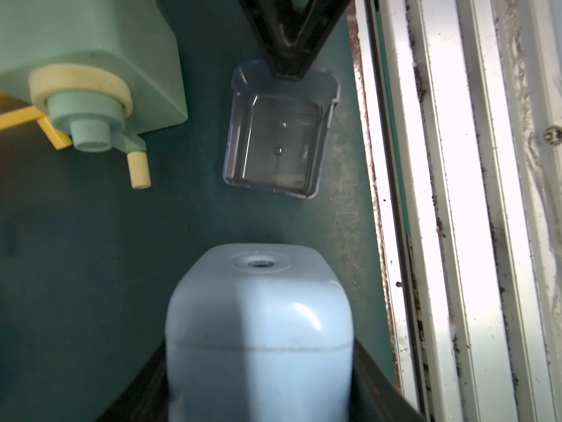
<question>What's the z-distance of the light blue pencil sharpener near (258, 322) from the camera? Report lengths in cm. A rough figure will do.</question>
<answer>6 cm</answer>
<question>What's the z-distance of the surface at (50, 357) from the camera? Report lengths in cm. A rough figure will do.</question>
<answer>15 cm</answer>
<question>What's the z-distance of the surface at (151, 404) from the camera? Report lengths in cm. A rough figure will do.</question>
<answer>7 cm</answer>
<question>What's the z-distance of the surface at (299, 26) from the camera? Report lengths in cm. A rough figure will do.</question>
<answer>10 cm</answer>
<question>What's the z-distance of the surface at (437, 44) from the camera? Report lengths in cm. A rough figure will do.</question>
<answer>15 cm</answer>
<question>What's the z-distance of the surface at (375, 237) from the camera? Report lengths in cm. A rough figure will do.</question>
<answer>15 cm</answer>
